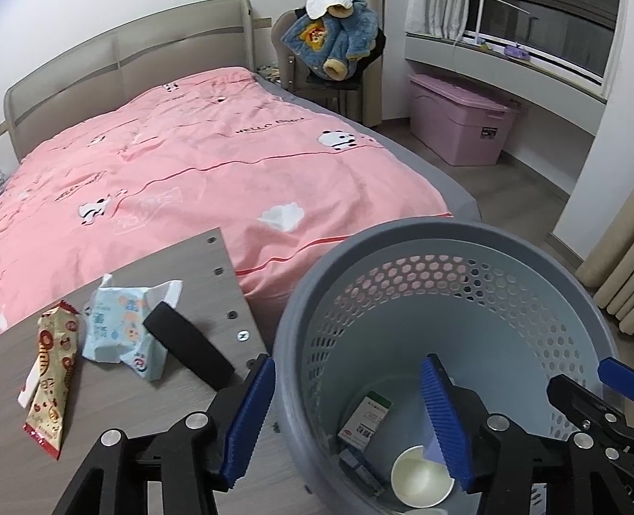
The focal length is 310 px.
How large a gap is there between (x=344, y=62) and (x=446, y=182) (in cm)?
93.1

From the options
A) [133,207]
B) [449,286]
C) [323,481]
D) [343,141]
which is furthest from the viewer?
[343,141]

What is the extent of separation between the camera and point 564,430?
16.1 centimetres

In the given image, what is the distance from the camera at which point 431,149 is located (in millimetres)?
1848

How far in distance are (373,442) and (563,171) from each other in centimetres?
197.2

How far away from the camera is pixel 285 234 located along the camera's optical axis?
0.43m

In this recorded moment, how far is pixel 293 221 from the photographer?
0.44m

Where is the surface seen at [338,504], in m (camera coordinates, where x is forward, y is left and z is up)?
(0.110, -0.007, -0.116)

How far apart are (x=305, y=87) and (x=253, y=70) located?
71.4cm

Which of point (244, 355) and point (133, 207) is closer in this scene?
point (244, 355)

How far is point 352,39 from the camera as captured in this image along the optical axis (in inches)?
44.89

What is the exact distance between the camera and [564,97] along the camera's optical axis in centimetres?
95.2

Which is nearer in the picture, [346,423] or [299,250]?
[346,423]

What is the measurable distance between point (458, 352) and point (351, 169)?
375 mm

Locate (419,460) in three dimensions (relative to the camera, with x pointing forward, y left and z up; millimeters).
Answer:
(255, -104, -210)

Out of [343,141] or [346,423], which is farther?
[343,141]

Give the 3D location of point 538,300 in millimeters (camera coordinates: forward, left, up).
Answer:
(230, -206, -35)

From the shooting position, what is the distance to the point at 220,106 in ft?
3.29

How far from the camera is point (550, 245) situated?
1.16 m

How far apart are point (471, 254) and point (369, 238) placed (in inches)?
4.13

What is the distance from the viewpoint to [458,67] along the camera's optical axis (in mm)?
1464

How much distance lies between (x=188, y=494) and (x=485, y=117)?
75.12 inches

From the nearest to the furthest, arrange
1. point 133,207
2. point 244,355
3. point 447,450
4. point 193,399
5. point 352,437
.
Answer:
point 447,450 < point 193,399 < point 244,355 < point 352,437 < point 133,207
